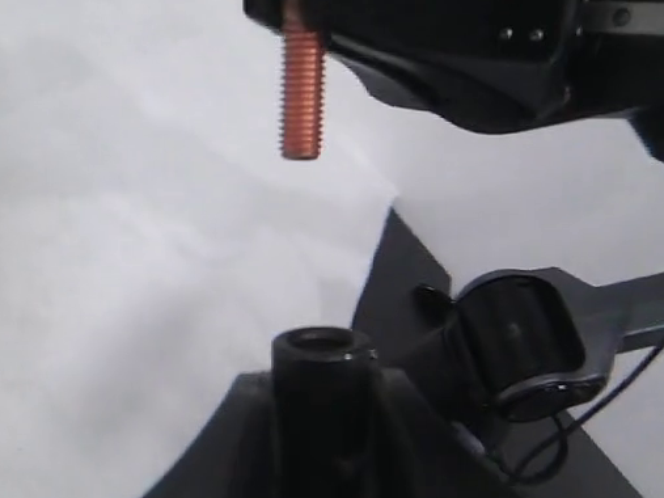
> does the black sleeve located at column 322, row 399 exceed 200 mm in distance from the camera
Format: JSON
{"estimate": false}
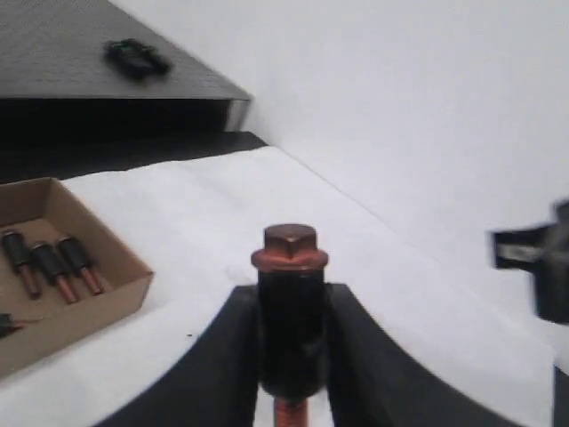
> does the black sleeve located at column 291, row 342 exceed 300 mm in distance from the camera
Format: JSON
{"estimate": false}
